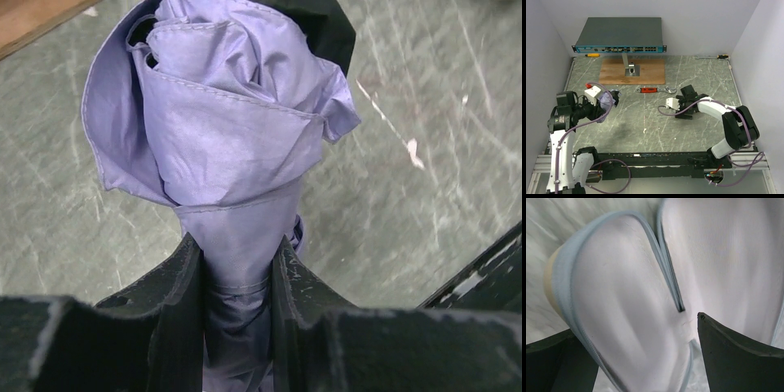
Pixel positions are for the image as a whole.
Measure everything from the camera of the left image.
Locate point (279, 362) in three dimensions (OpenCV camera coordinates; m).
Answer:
(0.004, 0.041, 0.085)

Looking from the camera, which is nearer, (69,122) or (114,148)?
(114,148)

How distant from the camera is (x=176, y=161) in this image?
0.345ft

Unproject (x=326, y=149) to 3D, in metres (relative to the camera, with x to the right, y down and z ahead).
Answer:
(0.066, -0.047, 0.357)

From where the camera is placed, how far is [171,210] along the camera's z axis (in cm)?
34.0

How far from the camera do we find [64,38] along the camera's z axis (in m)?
0.35

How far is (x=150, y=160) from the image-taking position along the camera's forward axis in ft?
0.38

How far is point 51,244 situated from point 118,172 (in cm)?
27.6

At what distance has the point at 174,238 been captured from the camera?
0.34 m

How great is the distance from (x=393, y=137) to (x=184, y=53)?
0.31 meters

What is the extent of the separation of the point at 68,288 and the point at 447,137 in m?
0.41

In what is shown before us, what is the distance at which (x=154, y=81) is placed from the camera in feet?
0.33

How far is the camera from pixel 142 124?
0.12 meters

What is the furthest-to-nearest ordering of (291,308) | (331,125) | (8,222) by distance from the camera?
(8,222), (331,125), (291,308)

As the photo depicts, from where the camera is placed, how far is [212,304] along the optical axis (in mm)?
113

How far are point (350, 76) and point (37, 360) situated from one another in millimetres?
380

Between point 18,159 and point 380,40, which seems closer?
point 18,159
